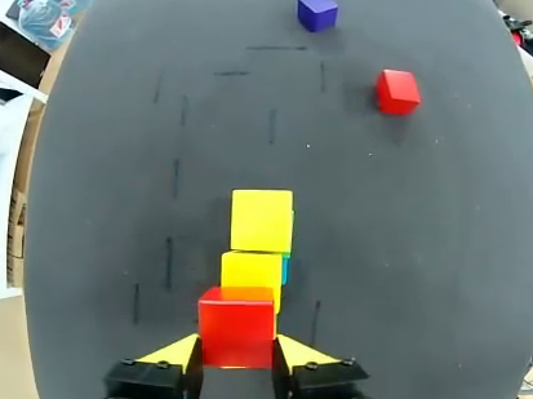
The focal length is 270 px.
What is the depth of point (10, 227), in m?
1.086
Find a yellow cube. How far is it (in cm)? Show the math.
Location: (263, 211)
Opposite edges: (231, 221), (292, 221)
Apparent size = 292 - 231 = 61 px
Real size ~ 3.0 cm
Depth = focal length * real size / apparent size = 270 * 3.0 / 61 = 13.3 cm
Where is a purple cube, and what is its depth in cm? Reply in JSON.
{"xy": [318, 10], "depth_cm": 18.3}
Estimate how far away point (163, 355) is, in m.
0.086
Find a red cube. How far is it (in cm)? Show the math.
Location: (238, 317)
Opposite edges: (199, 327), (274, 327)
Apparent size = 274 - 199 = 75 px
Real size ~ 3.1 cm
Depth = focal length * real size / apparent size = 270 * 3.1 / 75 = 11.2 cm
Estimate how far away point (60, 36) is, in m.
1.073
